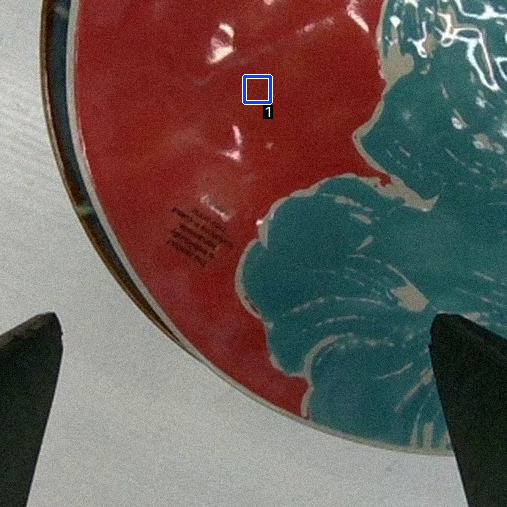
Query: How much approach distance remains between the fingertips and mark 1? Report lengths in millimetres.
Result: 70
